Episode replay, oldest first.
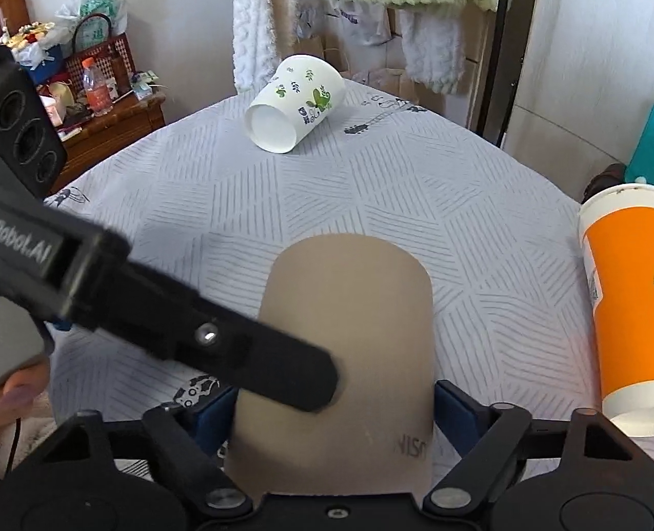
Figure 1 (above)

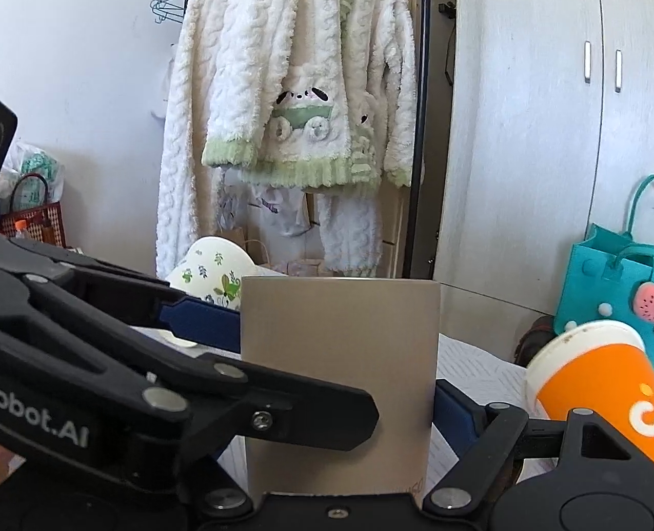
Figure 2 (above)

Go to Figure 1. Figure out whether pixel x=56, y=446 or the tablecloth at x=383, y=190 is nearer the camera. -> pixel x=56, y=446
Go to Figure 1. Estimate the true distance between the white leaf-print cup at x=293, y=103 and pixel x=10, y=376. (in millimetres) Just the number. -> 265
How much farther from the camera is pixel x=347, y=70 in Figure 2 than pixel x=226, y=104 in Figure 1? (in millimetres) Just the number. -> 326
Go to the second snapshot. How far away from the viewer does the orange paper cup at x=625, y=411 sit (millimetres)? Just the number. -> 122
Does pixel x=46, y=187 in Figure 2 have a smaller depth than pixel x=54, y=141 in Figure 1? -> No.
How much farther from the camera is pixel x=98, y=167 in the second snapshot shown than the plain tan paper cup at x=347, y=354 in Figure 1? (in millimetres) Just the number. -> 1031
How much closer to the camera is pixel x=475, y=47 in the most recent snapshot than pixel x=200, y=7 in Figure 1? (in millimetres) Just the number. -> 357
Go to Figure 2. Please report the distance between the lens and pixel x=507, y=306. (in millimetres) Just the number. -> 835
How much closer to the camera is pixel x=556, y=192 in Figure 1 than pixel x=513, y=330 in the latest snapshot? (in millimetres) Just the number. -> 555
